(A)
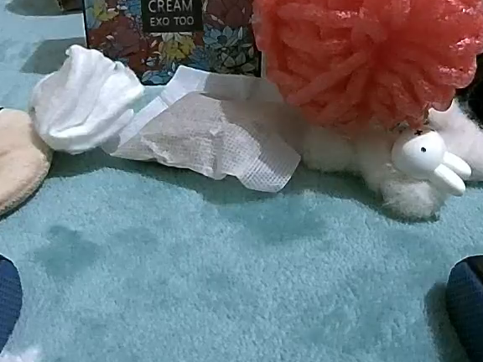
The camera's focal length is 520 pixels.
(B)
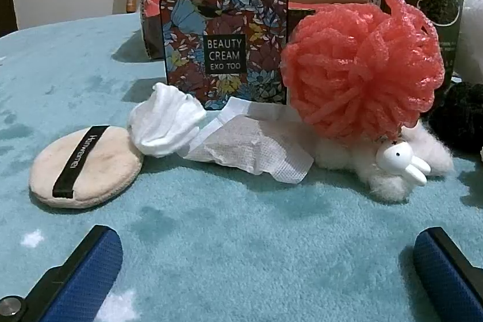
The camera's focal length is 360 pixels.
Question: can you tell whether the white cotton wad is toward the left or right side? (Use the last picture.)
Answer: left

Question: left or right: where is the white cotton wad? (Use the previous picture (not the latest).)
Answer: left

